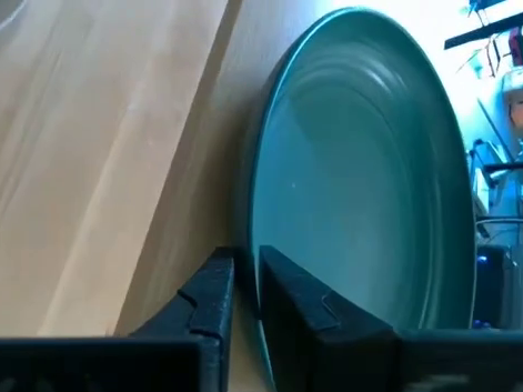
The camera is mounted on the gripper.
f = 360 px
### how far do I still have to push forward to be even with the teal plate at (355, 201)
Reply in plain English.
8.1 cm from the fingertips.

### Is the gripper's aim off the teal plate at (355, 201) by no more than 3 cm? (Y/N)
N.

